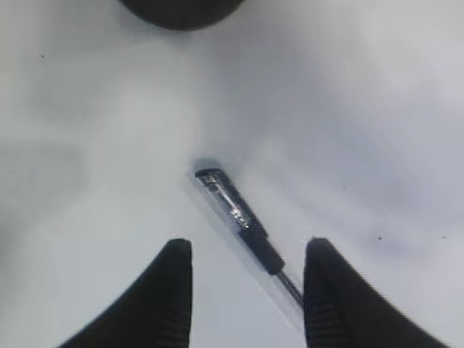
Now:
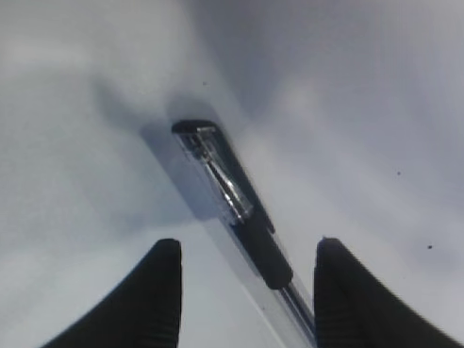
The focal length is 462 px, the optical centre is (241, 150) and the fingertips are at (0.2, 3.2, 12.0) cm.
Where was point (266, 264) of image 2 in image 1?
[264, 256]
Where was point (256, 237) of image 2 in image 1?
[255, 240]
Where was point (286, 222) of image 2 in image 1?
[274, 229]
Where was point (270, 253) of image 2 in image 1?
[265, 248]
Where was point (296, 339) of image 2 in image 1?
[290, 308]
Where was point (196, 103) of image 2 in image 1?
[210, 159]
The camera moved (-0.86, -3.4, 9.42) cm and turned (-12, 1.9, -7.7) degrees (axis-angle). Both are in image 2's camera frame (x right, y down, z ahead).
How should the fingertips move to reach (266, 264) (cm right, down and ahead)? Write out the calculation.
Same point in image 1: (264, 256)
Lens distortion: small
Without the rotation = (264, 256) rotated by (12, -1.9, 7.7) degrees = (241, 159)
Shift in y = 159 - 264 = -105 px
Pixels from centre = 159 - 150 = 9 px
Depth = (focal length * move down - pixels from centre * move ahead) / shift = (462 * (-3.4) - 9 * 9.42) / (-105) = (-1570.8 - 84.78) / (-105) = -1655.58 / (-105) = 15.8 cm
Right of the camera = (x - centre x) * depth / focal length = (266 - 241) * 15.8 / 462 = 0.9 cm
Down from the camera = (y - centre y) * depth / focal length = (264 - 150) * 15.8 / 462 = 3.9 cm
From the fingertips = (right, down, depth) - fingertips = (0.9, 3.9, 15.8) - (0.2, 3.2, 12.0) = (0.7, 0.7, 3.8) cm
Is that point where the fingertips would close? no
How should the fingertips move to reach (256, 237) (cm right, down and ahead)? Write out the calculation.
Same point in image 1: (255, 240)
Lens distortion: small
Without the rotation = (255, 240) rotated by (12, -1.9, 7.7) degrees = (234, 142)
Shift in y = 142 - 237 = -95 px
Pixels from centre = 142 - 150 = -8 px
Depth = (focal length * move down - pixels from centre * move ahead) / shift = (462 * (-3.4) - (-8) * 9.42) / (-95) = (-1570.8 - (-75.36)) / (-95) = -1495.44 / (-95) = 15.7 cm
Right of the camera = (x - centre x) * depth / focal length = (256 - 241) * 15.7 / 462 = 0.5 cm
Down from the camera = (y - centre y) * depth / focal length = (237 - 150) * 15.7 / 462 = 3.0 cm
From the fingertips = (right, down, depth) - fingertips = (0.5, 3.0, 15.7) - (0.2, 3.2, 12.0) = (0.3, -0.2, 3.7) cm
Is that point where the fingertips would close? no
